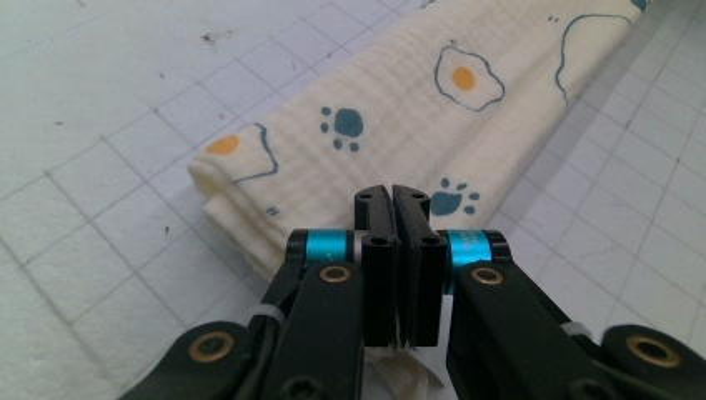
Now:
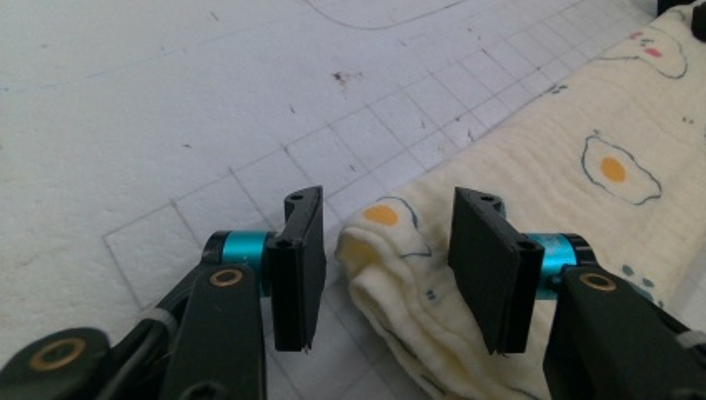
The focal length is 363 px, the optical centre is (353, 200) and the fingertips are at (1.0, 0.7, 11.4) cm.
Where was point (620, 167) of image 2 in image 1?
[470, 75]
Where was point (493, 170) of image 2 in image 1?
[349, 88]
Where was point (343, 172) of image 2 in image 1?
[213, 121]
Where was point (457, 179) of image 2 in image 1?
[311, 99]
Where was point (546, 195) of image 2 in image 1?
[401, 106]
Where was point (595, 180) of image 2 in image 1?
[444, 91]
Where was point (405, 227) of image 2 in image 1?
[245, 151]
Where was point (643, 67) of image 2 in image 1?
out of view
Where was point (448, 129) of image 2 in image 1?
[319, 66]
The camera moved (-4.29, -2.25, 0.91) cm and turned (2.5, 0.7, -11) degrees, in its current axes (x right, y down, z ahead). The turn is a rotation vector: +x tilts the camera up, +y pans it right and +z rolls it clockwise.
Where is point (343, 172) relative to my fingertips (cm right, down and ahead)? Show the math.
Same point in image 1: (213, 121)
Lens distortion: small
Without the rotation = (213, 121) rotated by (-2.5, -0.7, 11) degrees = (225, 112)
Disparity in x = 225 - 343 = -118 px
Pixels from centre = 225 - 353 = -128 px
Depth = (focal length * move right - pixels from centre * move ahead) / disparity = (363 * (-4.29) - (-128) * 0.91) / (-118) = (-1557.27 - (-116.48)) / (-118) = -1440.79 / (-118) = 12.2 cm
Right of the camera = (x - centre x) * depth / focal length = (343 - 353) * 12.2 / 363 = -0.3 cm
Down from the camera = (y - centre y) * depth / focal length = (172 - 200) * 12.2 / 363 = -0.9 cm
From the fingertips = (right, down, depth) - fingertips = (-0.3, -0.9, 12.2) - (1.0, 0.7, 11.4) = (-1.3, -1.6, 0.8) cm
Is that point where the fingertips would close? maybe
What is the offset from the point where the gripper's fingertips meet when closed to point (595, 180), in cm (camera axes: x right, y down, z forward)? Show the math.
Same point in image 1: (444, 91)
Lens distortion: small
Without the rotation = (444, 91) rotated by (-2.5, -0.7, 11) degrees = (456, 127)
Disparity in x = 456 - 595 = -139 px
Pixels from centre = 456 - 353 = 103 px
Depth = (focal length * move right - pixels from centre * move ahead) / disparity = (363 * (-4.29) - 103 * 0.91) / (-139) = (-1557.27 - 93.73) / (-139) = -1651 / (-139) = 11.9 cm
Right of the camera = (x - centre x) * depth / focal length = (595 - 353) * 11.9 / 363 = 7.9 cm
Down from the camera = (y - centre y) * depth / focal length = (180 - 200) * 11.9 / 363 = -0.7 cm
From the fingertips = (right, down, depth) - fingertips = (7.9, -0.7, 11.9) - (1.0, 0.7, 11.4) = (6.9, -1.4, 0.5) cm
Is that point where the fingertips would close? no
